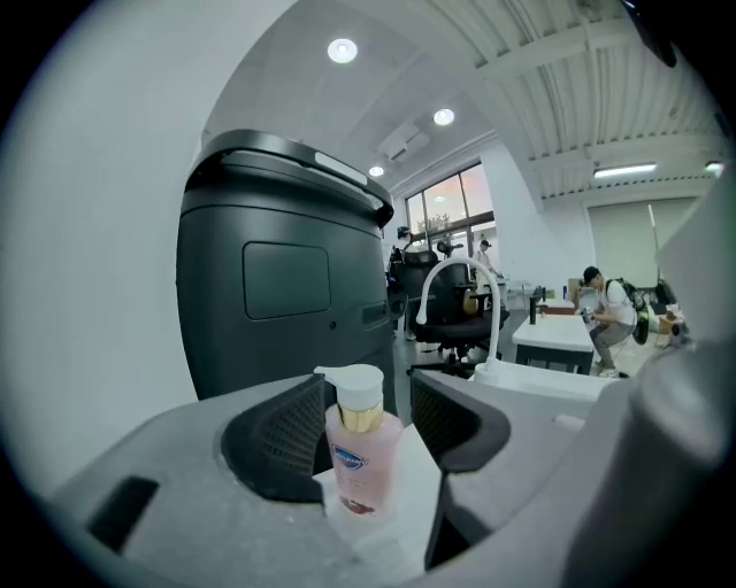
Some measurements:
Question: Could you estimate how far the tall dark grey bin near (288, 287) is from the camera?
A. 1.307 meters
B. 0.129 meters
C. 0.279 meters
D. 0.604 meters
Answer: C. 0.279 meters

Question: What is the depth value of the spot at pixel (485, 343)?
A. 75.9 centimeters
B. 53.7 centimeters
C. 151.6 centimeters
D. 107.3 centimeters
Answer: C. 151.6 centimeters

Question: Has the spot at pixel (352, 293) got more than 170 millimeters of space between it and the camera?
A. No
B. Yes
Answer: B. Yes

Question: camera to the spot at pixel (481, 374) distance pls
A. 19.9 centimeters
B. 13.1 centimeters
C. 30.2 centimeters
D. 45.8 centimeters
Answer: C. 30.2 centimeters

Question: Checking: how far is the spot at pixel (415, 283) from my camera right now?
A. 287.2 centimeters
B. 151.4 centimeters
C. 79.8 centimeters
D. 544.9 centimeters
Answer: B. 151.4 centimeters

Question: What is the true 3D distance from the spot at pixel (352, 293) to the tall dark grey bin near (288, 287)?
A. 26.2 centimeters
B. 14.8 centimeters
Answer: B. 14.8 centimeters

